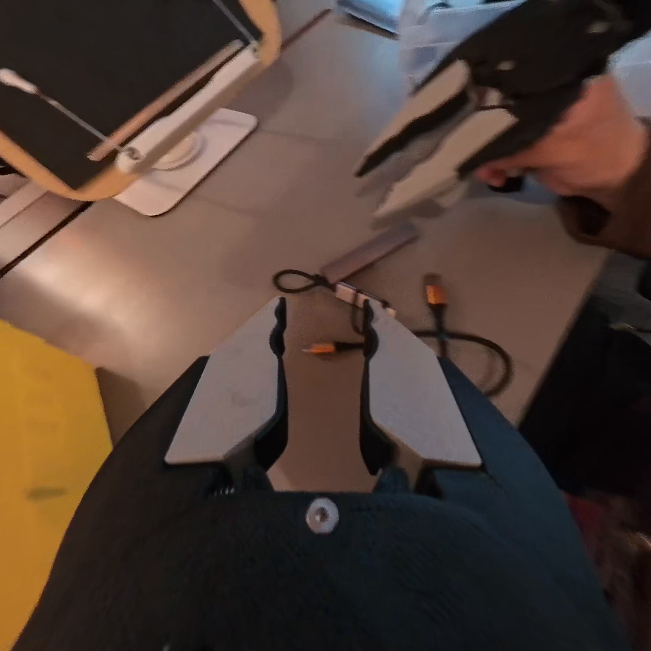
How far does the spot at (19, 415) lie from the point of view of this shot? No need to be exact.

18 centimeters

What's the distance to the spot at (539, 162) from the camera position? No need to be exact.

21 centimeters

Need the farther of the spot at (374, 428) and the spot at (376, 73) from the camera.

the spot at (376, 73)

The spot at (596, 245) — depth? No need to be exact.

24 centimeters

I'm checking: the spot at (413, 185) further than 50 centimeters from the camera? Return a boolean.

false

